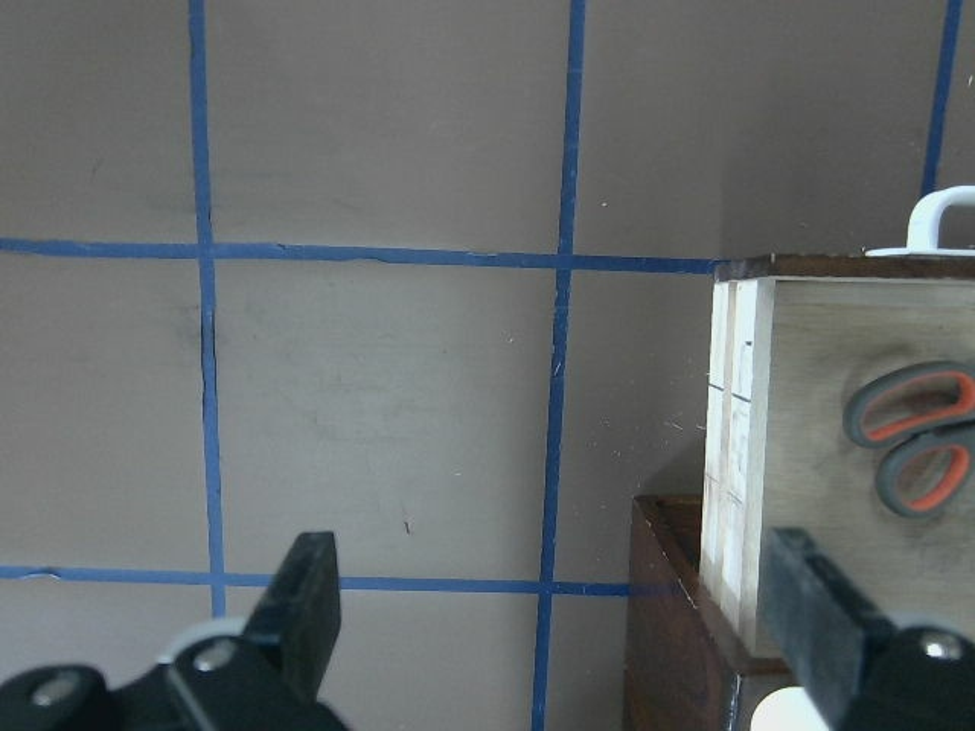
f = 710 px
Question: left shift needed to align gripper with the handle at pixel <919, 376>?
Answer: No.

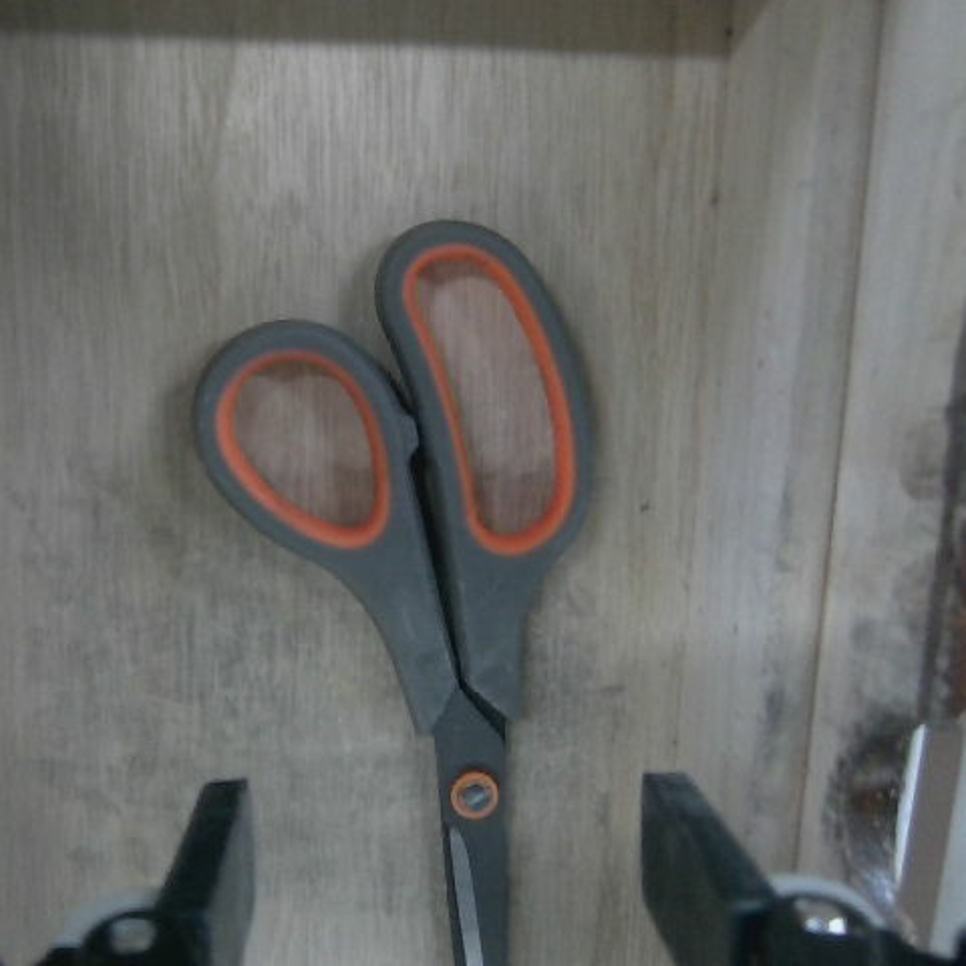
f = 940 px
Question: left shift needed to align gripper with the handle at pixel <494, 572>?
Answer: No.

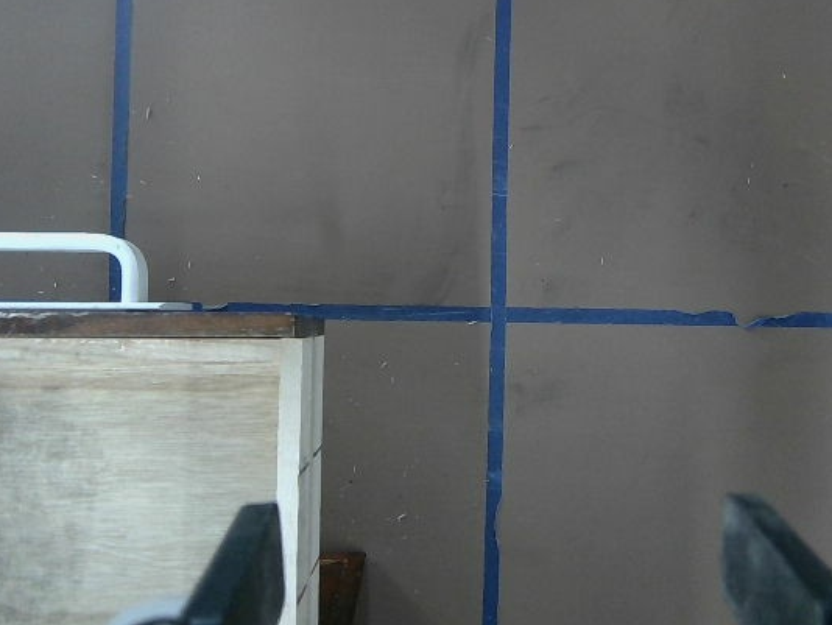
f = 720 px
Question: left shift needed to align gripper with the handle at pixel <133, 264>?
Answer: Yes.

